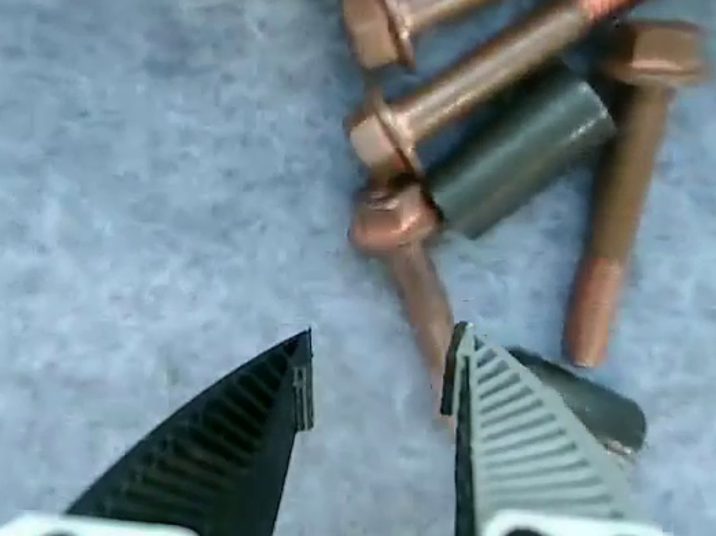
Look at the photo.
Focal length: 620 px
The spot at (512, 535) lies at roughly 7.7 centimeters from the camera.
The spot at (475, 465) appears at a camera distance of 9.1 centimeters.
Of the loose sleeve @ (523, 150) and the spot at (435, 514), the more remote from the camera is the spot at (435, 514).
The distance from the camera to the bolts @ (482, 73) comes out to 11.4 centimeters.
